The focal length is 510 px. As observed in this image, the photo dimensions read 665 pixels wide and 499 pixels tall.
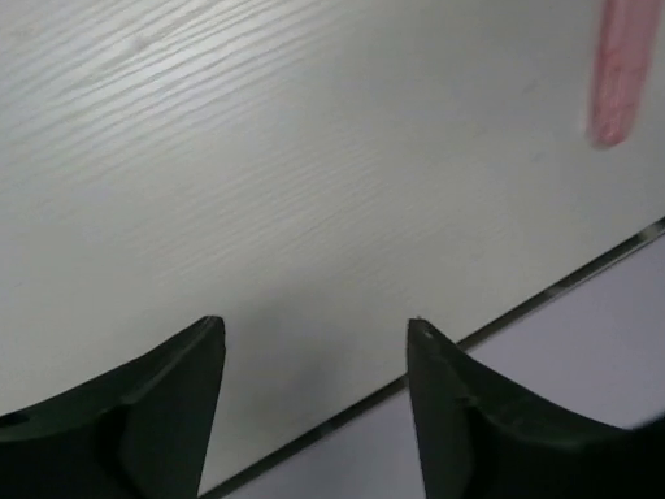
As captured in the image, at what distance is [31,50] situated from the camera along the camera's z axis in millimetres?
214

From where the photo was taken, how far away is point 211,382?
13.2 cm

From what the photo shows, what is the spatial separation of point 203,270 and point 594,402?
23.5 cm

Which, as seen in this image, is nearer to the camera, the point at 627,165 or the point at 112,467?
the point at 112,467

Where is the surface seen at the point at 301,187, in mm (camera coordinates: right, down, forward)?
(-14, -29, 244)

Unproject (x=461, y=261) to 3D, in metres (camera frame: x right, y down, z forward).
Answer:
(0.067, 0.007, 0.266)

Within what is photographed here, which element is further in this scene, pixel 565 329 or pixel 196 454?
pixel 565 329

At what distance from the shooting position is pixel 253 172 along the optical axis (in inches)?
9.41

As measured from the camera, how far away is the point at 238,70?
0.231m

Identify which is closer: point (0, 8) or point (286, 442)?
point (0, 8)

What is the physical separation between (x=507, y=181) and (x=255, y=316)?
0.146 meters

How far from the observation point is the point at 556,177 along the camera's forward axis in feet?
0.883

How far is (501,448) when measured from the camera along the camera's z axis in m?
0.061

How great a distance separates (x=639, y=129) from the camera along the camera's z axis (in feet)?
0.901

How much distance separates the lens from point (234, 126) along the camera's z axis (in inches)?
9.22

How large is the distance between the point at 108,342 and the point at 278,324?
0.080m

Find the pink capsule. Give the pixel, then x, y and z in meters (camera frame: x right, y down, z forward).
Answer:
(625, 52), at (0.150, -0.100, 0.262)

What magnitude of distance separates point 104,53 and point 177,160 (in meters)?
0.053
